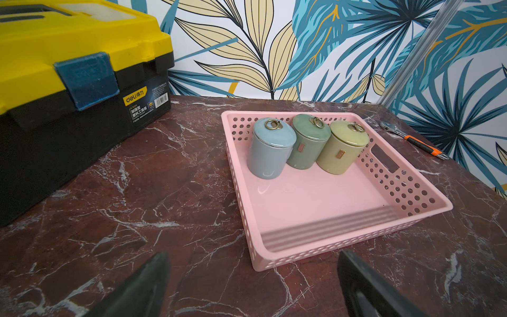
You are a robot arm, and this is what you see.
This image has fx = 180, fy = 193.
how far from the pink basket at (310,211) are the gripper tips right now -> 25.5 cm
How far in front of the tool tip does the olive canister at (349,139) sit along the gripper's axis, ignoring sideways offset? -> 26.1 cm
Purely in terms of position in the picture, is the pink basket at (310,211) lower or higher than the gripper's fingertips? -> Higher
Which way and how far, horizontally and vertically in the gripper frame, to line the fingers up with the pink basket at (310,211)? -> Right: 10.5 cm and down: 14.1 cm
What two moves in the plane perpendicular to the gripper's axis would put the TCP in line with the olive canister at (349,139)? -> Right: 18.8 cm and down: 3.9 cm
